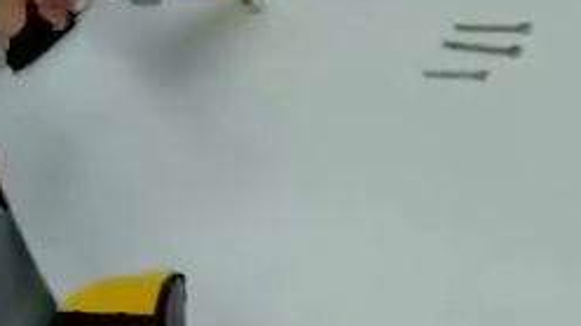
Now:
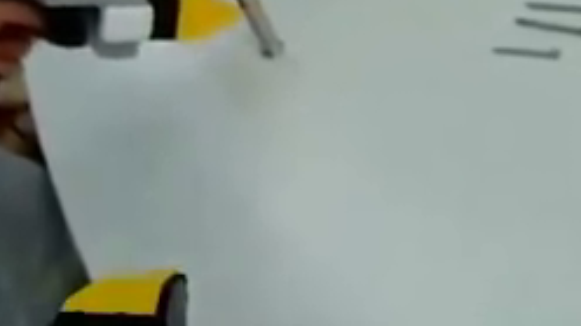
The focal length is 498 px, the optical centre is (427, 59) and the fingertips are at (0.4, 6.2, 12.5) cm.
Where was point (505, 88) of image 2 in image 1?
[438, 110]
